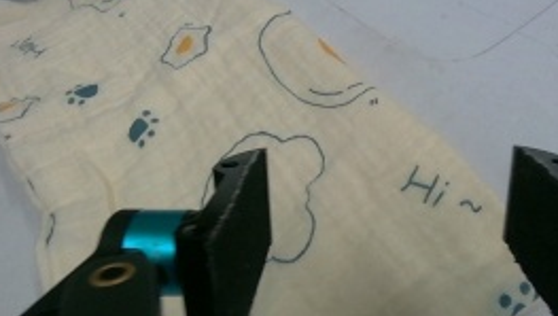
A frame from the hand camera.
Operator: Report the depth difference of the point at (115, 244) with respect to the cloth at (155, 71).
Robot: about -15.7 cm
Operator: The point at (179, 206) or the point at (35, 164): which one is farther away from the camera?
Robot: the point at (35, 164)
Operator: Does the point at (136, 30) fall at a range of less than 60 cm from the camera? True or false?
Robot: true
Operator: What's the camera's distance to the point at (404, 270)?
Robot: about 13.5 cm
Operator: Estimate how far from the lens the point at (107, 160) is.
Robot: about 21.1 cm
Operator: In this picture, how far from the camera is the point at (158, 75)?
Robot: about 23.2 cm
